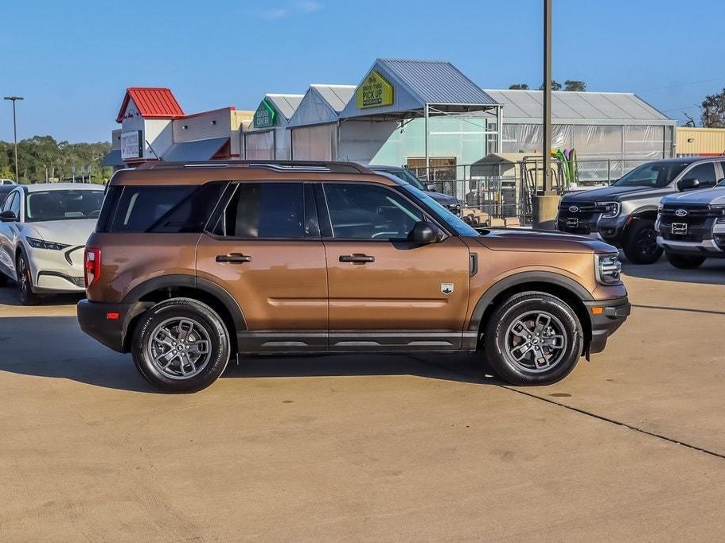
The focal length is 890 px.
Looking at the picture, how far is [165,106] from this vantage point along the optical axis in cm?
5740

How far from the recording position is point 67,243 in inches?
472

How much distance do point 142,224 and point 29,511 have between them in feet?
9.86

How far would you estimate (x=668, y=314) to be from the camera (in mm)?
10708

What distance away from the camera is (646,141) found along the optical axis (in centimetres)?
4195

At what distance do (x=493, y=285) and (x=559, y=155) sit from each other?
82.1ft

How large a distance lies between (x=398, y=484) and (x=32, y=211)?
990 cm

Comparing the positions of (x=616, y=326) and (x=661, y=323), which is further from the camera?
(x=661, y=323)

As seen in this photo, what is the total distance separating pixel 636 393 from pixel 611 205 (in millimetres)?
9696

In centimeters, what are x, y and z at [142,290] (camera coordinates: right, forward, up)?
(-177, 713, -15)

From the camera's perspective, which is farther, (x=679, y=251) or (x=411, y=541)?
(x=679, y=251)

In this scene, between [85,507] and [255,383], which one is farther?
[255,383]

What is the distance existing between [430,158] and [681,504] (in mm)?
35995

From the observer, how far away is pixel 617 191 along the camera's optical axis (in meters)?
16.6

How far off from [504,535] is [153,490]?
203 centimetres

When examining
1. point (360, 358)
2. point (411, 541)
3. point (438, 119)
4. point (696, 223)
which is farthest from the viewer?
point (438, 119)

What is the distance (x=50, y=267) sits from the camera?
38.9ft

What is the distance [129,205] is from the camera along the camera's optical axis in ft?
23.9

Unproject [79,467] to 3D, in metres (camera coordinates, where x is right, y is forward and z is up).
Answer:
(-1.76, 5.48, -1.22)

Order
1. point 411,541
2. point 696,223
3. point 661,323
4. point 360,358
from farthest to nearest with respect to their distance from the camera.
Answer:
1. point 696,223
2. point 661,323
3. point 360,358
4. point 411,541

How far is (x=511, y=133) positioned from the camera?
4062 cm

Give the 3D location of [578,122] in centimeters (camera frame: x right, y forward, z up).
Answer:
(981, 4039, 681)

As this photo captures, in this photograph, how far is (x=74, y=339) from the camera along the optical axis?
384 inches
